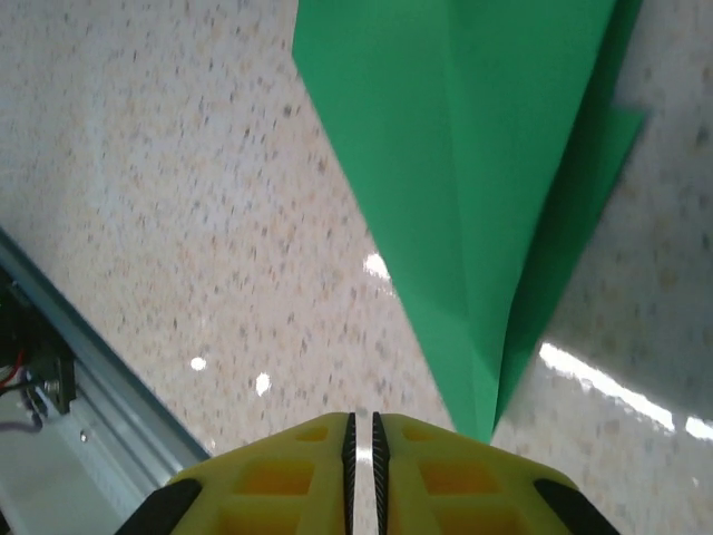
Operator: Check whether the green paper at (490, 167) sits less than 3cm away from the jaw tips.
(A) Yes
(B) No
Robot: B
